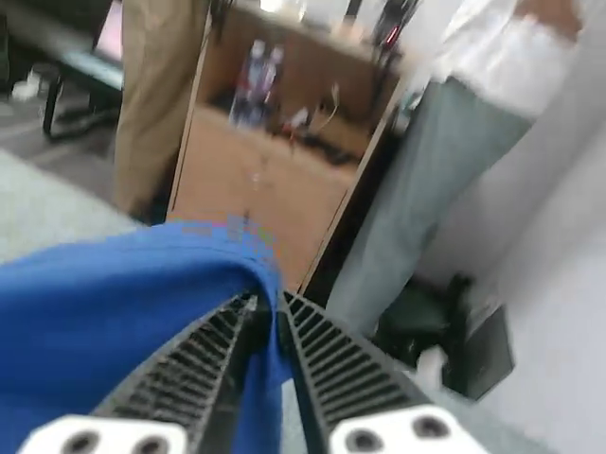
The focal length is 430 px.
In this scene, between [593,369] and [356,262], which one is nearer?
[593,369]

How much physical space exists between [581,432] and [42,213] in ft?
3.129

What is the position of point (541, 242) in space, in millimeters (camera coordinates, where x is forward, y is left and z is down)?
(1212, -682, 57)

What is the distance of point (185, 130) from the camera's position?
1.232 m

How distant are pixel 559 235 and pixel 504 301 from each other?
9.54 inches

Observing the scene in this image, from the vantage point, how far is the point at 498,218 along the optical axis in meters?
1.394

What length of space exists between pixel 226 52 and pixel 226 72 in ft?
0.178

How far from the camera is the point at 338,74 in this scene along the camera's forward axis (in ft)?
3.848

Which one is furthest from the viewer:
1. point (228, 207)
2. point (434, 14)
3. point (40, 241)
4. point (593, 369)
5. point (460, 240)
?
point (460, 240)

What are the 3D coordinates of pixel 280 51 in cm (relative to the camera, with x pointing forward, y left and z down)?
(118.3, 4.7, -46.9)

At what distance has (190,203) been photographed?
53.25 inches

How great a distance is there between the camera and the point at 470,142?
2.885 feet

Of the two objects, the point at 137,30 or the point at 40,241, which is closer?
the point at 40,241

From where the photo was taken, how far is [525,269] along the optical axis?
4.023 feet

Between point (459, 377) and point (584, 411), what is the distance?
47.5cm

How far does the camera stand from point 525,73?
80.4cm

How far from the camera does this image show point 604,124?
3.814 ft
